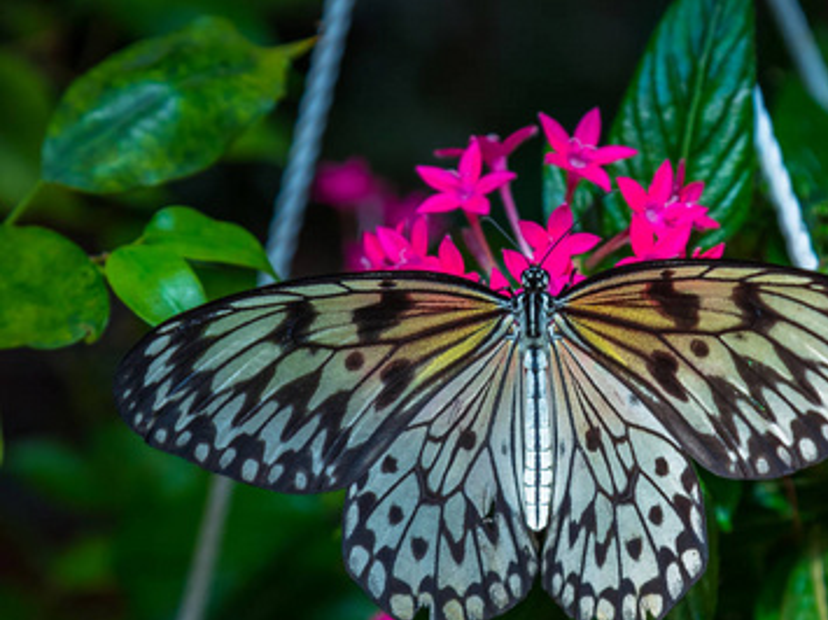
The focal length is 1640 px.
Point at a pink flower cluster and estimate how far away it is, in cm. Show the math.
Pixel: (535, 243)
Edge pixels: (325, 201), (703, 206)
Size in pixels = √((703 − 325)² + (206 − 201)²) = 378 px
Actual size ≈ 5.8 cm
Depth = focal length × actual size / size in pixels = 1640 × 5.8 / 378 = 25.2 cm
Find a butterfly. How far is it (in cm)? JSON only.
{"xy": [528, 416], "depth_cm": 24.3}
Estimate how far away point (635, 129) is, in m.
0.283
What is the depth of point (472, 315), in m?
0.251
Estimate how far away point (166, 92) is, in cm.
29.7
